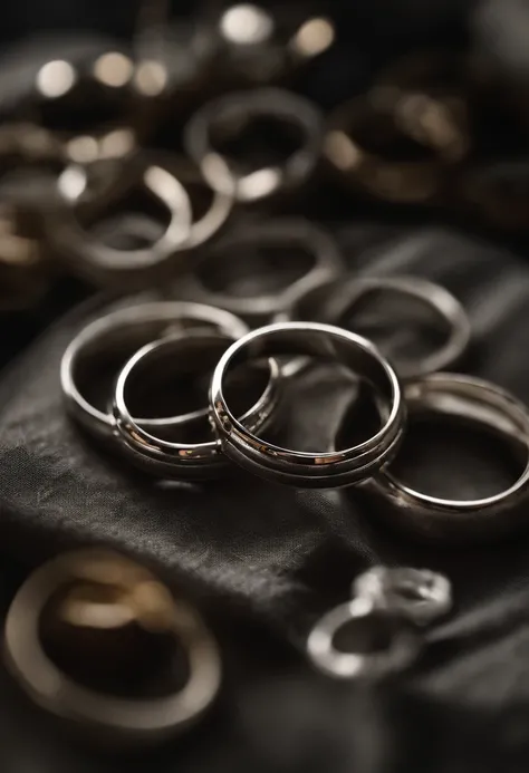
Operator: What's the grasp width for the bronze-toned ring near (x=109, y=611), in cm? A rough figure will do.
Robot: About 2 cm.
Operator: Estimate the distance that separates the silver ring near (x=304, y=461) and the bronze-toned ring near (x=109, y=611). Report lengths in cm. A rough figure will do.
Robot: About 3 cm.
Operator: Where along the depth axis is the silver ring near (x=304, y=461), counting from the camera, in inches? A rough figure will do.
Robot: About 6 in.
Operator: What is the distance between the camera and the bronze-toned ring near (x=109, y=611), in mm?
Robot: About 159 mm.
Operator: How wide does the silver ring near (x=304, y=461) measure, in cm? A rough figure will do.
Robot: About 2 cm.
